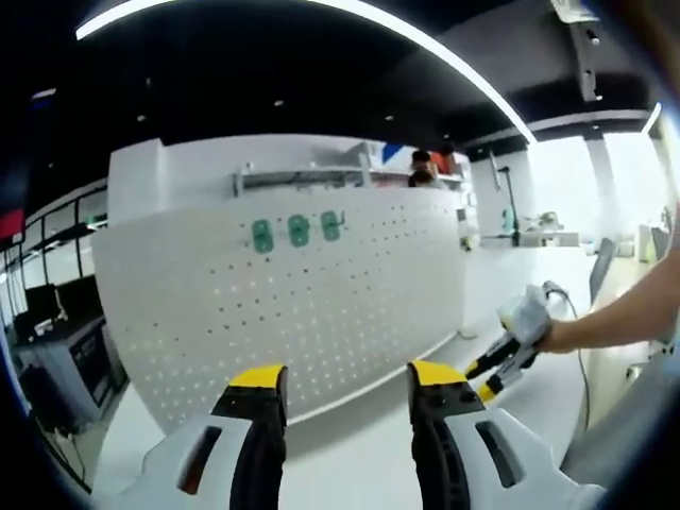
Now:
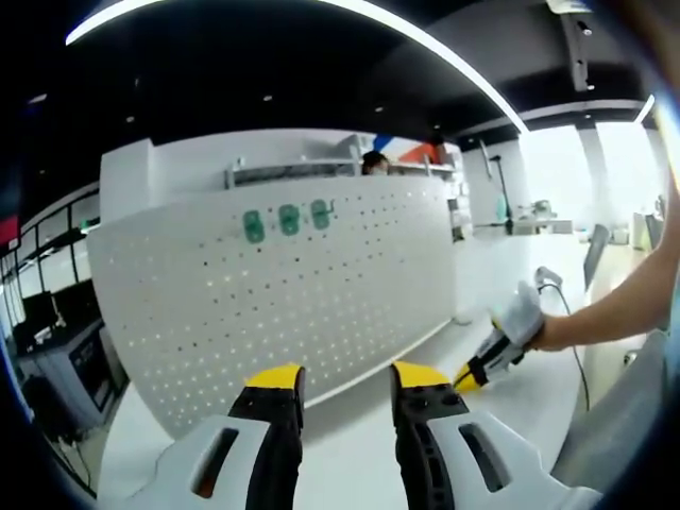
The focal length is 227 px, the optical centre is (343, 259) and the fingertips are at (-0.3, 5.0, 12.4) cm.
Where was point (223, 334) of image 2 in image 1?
[228, 342]
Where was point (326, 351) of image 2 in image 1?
[331, 362]
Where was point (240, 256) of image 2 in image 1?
[248, 265]
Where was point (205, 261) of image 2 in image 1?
[212, 269]
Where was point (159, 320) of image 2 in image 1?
[163, 326]
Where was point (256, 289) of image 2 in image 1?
[263, 299]
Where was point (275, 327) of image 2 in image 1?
[281, 338]
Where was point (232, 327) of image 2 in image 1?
[237, 337]
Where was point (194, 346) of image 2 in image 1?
[198, 354]
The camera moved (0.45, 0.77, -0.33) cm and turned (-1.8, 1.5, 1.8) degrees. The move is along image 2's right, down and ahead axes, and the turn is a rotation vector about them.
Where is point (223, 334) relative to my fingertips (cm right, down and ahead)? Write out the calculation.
Match in image 1: (228, 342)
Lens distortion: too large to triangulate
Estimated depth: about 27.1 cm
Right of the camera: about -16.7 cm
Down from the camera: about 10.4 cm
Offset = (right, down, depth) - fingertips = (-16.7, 10.4, 27.1) - (-0.3, 5.0, 12.4) = (-16.4, 5.4, 14.7) cm
Would the fingertips close on that exact spot? no
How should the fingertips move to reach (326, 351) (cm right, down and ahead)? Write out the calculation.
Match in image 1: (331, 362)
Lens distortion: small
Without the rotation = (331, 362) rotated by (1.8, -1.5, -1.8) degrees = (328, 354)
Parallax in y = 354 - 351 = 3 px, too small to triangulate
Estimated depth: about 35.5 cm
Right of the camera: about -2.8 cm
Down from the camera: about 15.2 cm
Offset = (right, down, depth) - fingertips = (-2.8, 15.2, 35.5) - (-0.3, 5.0, 12.4) = (-2.5, 10.2, 23.1) cm
Would the fingertips close on that exact spot? no
